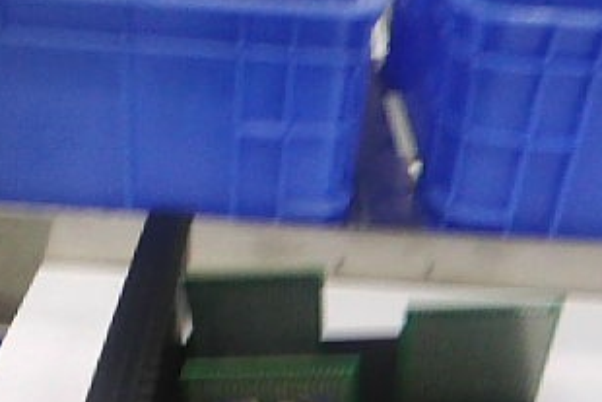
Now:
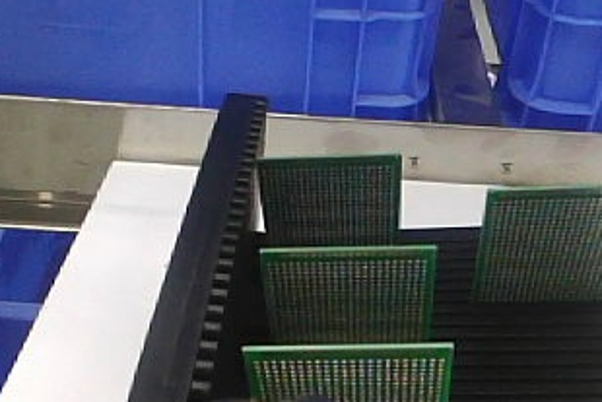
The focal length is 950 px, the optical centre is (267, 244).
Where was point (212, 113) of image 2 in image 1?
[138, 226]
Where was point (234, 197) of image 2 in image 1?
[158, 310]
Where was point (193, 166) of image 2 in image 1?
[119, 272]
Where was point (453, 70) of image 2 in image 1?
[375, 180]
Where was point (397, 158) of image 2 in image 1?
[321, 269]
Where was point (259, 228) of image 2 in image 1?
[184, 338]
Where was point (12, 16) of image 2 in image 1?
out of view
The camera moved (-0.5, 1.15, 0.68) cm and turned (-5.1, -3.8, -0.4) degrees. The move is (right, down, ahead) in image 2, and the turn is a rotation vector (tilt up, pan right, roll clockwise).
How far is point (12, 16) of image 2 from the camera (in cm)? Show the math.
Match in image 1: out of view, so can't triangulate
Depth by eye ≈ 55.9 cm
